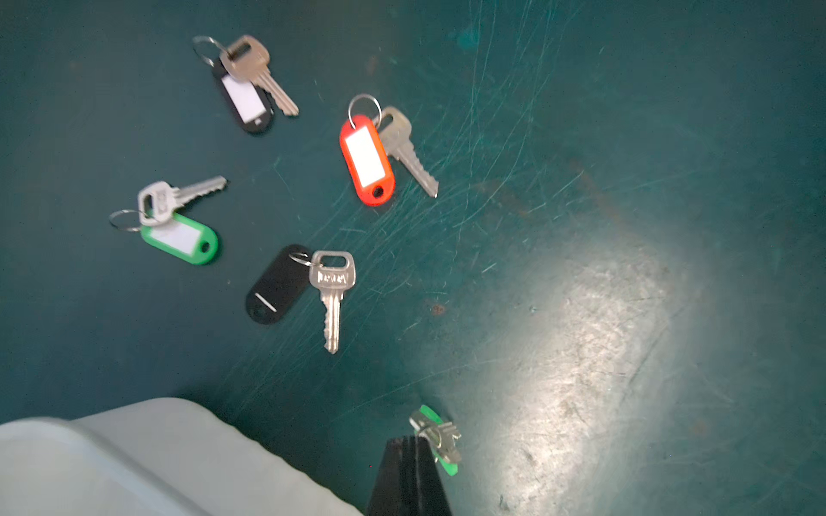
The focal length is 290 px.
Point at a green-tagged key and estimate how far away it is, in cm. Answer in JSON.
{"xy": [182, 237], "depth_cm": 16.4}
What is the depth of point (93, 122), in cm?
17.3
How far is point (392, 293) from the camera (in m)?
0.158
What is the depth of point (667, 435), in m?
0.147
